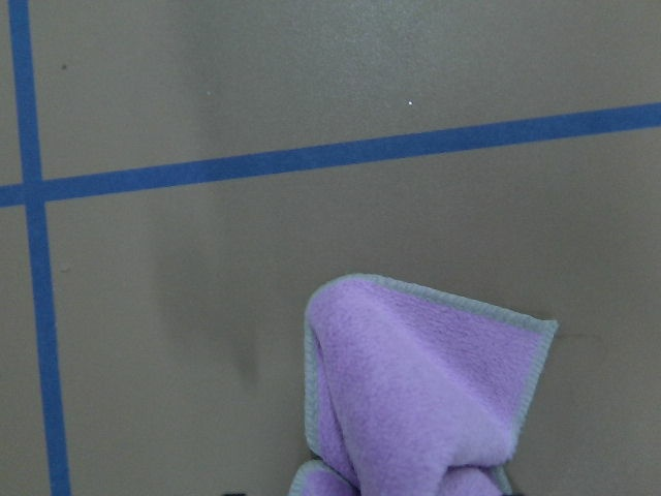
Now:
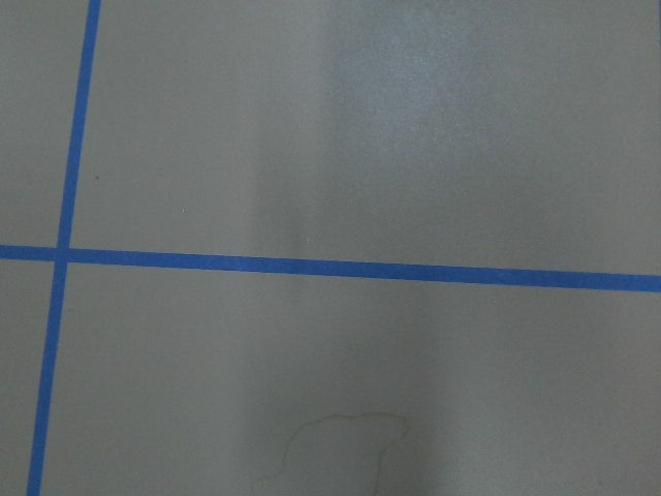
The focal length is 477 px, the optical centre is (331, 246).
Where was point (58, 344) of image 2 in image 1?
[56, 324]
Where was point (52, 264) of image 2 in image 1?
[22, 207]
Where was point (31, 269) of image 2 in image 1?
out of view
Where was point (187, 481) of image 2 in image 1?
[291, 481]
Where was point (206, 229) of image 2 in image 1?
[248, 116]
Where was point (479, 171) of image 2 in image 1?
out of view
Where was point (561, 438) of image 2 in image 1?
out of view
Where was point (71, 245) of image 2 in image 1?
[42, 176]
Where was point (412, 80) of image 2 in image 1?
out of view
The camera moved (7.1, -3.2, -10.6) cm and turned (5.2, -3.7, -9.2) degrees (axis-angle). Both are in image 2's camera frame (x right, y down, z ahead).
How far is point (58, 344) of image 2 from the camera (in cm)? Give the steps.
Match in image 1: (56, 324)
Lens distortion: small
With the camera's turn undone = (56, 324) rotated by (-5.2, 3.7, 9.2) degrees = (80, 323)
Parallax in x = 80 − 58 = 22 px
Pixels from centre = 80 − 331 = -251 px
Depth = (focal length × move right − pixels from centre × move ahead) ÷ parallax = (477 × 7.1 − (-251) × (-10.6)) ÷ 22 = (3386.7 − 2660.6) ÷ 22 = 726.1 ÷ 22 = 33.0 cm
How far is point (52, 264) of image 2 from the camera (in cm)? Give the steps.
Match in image 1: (22, 207)
Lens distortion: small
With the camera's turn undone = (22, 207) rotated by (-5.2, 3.7, 9.2) degrees = (72, 207)
Parallax in y = 207 − 264 = -57 px
Pixels from centre = 207 − 246 = -39 px
Depth = (focal length × move down − pixels from centre × move ahead) ÷ parallax = (477 × (-3.2) − (-39) × (-10.6)) ÷ (-57) = (-1526.4 − 413.4) ÷ (-57) = -1939.8 ÷ (-57) = 34.0 cm
